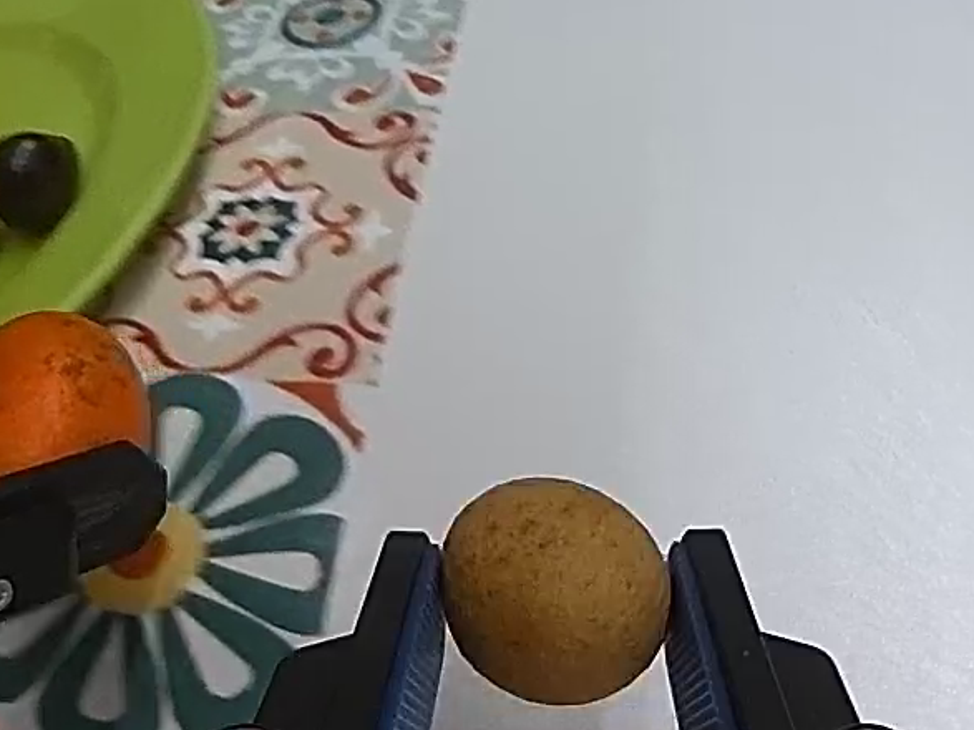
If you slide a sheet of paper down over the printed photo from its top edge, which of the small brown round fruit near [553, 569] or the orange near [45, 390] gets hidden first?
the orange
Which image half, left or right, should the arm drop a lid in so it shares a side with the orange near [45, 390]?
left
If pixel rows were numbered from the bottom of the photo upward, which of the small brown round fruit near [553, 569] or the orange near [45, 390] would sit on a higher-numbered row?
the orange
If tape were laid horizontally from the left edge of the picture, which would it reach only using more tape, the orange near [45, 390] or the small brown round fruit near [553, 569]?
the small brown round fruit
